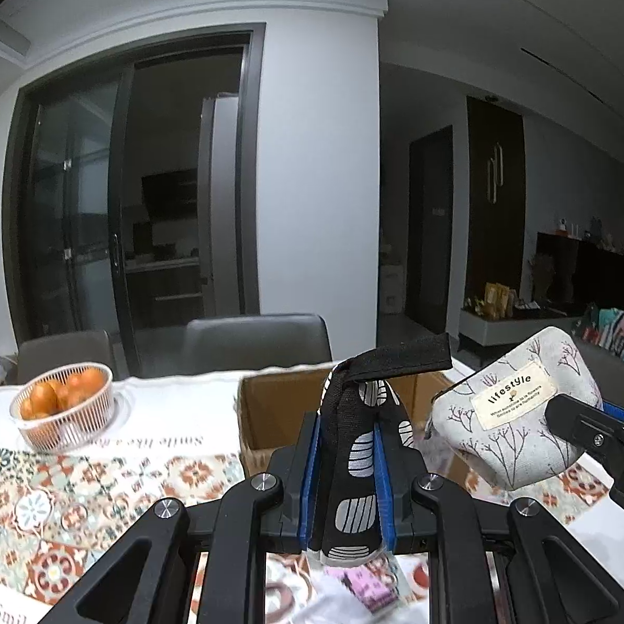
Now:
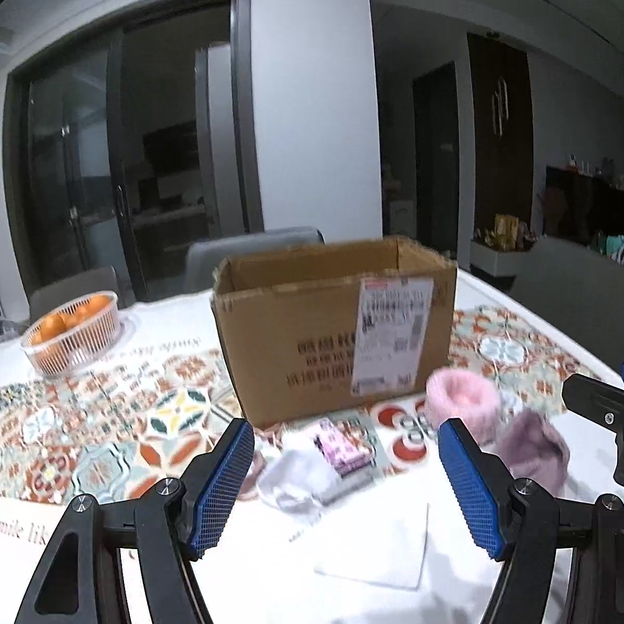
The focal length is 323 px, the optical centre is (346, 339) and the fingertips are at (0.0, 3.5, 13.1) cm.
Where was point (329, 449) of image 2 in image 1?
[359, 587]
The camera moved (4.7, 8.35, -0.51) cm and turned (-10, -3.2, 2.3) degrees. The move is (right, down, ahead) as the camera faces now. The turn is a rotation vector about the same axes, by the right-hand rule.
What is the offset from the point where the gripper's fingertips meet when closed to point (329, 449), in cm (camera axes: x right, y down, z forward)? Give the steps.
Same point in image 1: (359, 587)
Lens distortion: too large to triangulate
Depth ≈ 26.4 cm
Right of the camera ≈ -1.4 cm
Down from the camera ≈ 9.4 cm
From the fingertips = (right, down, depth) - fingertips = (-1.4, 9.4, 26.4) - (0.0, 3.5, 13.1) = (-1.4, 5.9, 13.3) cm
Would the fingertips close on that exact spot? no
